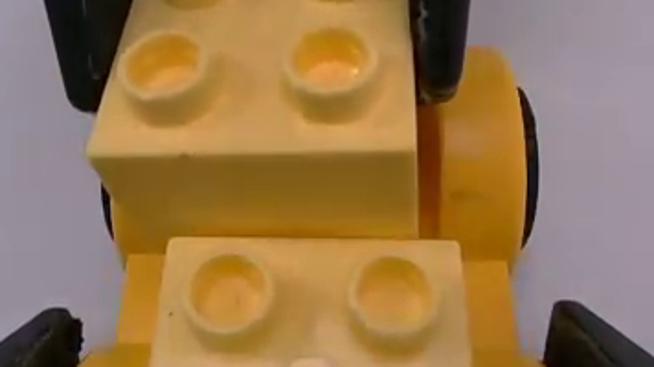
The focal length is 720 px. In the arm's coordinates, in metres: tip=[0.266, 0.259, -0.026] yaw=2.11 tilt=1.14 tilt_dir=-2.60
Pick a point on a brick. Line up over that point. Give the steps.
Brick: at (252, 167)
Going straight down, the gripper lands at: (314, 347)
Offset right in the picture: about -0.007 m
Offset up in the picture: about 0.006 m
Picture right, in the arm's axes = (cos(yaw), sin(yaw)) = (cos(2.11), sin(2.11)) = (-0.513, 0.858)
Picture up, in the arm's axes = (-sin(yaw), cos(yaw)) = (-0.858, -0.513)
Move = offset right * picture right + offset up * picture up = -0.007 * (-0.513, 0.858) + 0.006 * (-0.858, -0.513) = (-0.002, -0.009) m
New position = tip + move = (0.266, 0.259) + (-0.002, -0.009) = (0.264, 0.250) m
Distance to move = sqrt((-0.002)^2 + (-0.009)^2) = 0.009 m
Lined up before moving (within 0.02 m)? 0.009 < 0.02, so yes
